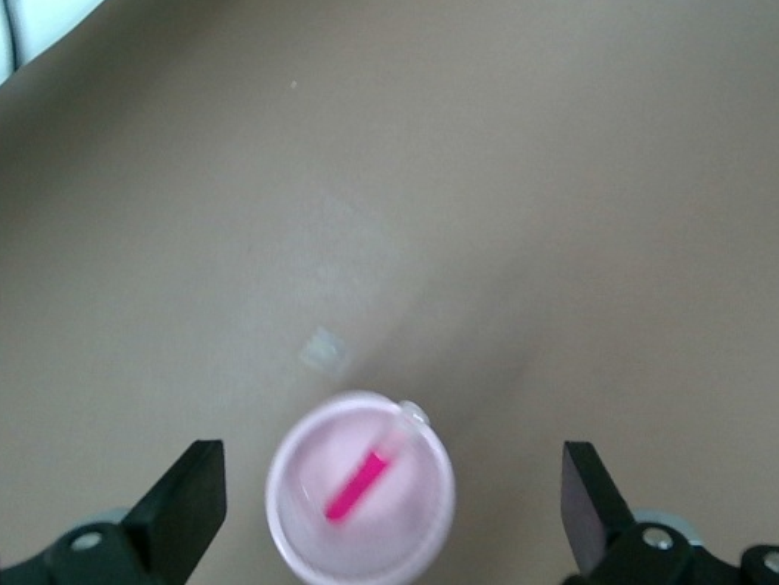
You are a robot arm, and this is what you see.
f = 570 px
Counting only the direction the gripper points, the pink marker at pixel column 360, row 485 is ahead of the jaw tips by 15.0 cm.
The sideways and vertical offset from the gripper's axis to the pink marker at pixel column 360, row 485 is 3.1 cm to the left and 9.2 cm down.
